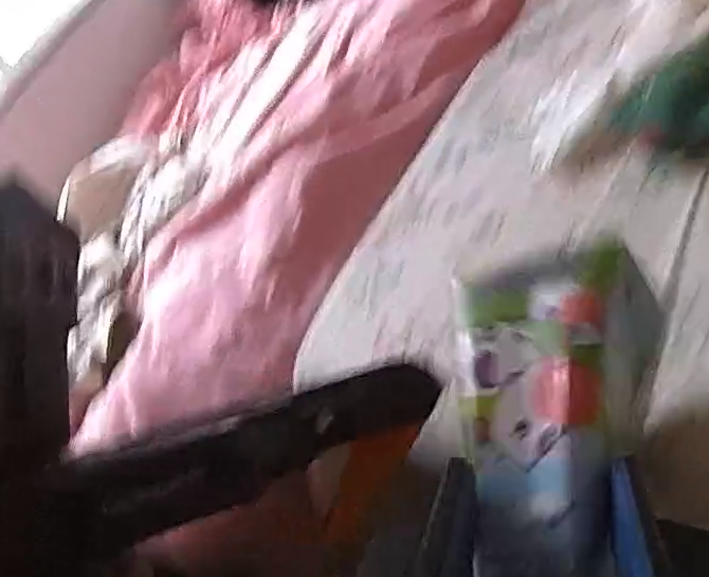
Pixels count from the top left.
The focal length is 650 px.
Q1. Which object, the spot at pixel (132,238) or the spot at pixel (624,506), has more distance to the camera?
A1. spot at pixel (132,238)

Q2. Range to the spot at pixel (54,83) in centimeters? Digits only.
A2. 134.7

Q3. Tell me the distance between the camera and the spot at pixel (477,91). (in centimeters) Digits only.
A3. 39.6

